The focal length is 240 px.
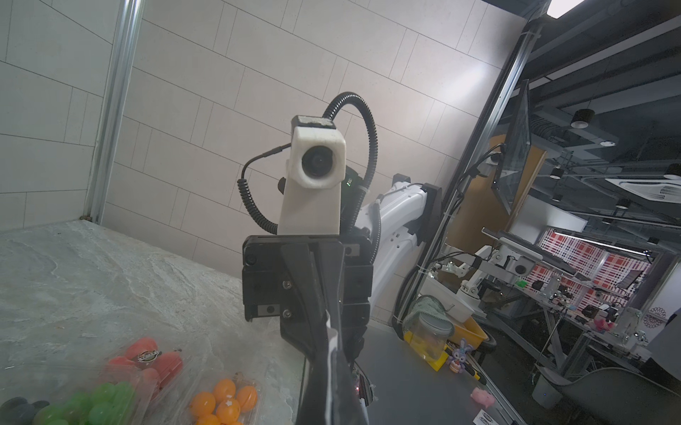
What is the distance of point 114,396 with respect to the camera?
24.3cm

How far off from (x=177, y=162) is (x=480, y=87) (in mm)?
870

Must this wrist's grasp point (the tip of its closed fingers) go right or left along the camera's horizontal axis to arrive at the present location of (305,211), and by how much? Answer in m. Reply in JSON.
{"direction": "left", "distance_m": 0.019}

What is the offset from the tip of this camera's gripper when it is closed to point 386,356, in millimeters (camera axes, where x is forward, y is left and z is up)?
(515, -143, -270)

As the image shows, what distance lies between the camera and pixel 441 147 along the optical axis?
0.678 meters

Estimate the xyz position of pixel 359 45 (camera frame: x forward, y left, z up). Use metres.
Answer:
(0.624, -0.076, 0.437)

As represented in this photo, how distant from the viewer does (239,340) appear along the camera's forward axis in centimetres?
48.5

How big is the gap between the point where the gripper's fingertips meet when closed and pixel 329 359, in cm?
1.0

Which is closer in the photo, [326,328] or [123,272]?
[326,328]

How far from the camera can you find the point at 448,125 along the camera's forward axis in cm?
66.5

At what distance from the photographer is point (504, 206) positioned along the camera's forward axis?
2.065ft

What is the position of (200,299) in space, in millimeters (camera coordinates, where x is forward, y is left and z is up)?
(552, 303, -165)

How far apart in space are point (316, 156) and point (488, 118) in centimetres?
65.9

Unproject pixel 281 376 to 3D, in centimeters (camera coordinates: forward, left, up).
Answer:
(44.2, 9.1, -26.7)

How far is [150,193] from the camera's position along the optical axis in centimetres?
70.9

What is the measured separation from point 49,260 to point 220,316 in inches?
13.95

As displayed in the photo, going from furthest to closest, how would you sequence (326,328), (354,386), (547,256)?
(547,256)
(326,328)
(354,386)

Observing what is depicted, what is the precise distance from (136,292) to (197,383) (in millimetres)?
254

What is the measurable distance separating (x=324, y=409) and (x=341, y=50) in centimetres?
73.6

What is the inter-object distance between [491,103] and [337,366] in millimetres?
762

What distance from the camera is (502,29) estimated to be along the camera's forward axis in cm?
61.4

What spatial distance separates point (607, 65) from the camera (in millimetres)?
2010

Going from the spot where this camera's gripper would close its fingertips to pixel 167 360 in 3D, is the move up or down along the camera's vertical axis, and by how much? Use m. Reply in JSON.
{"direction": "down", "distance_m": 0.137}

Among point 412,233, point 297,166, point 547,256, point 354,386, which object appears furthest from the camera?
point 547,256

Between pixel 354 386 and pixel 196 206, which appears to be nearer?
pixel 354 386

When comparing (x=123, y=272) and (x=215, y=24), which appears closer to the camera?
(x=123, y=272)

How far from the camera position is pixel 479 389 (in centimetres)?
59.0
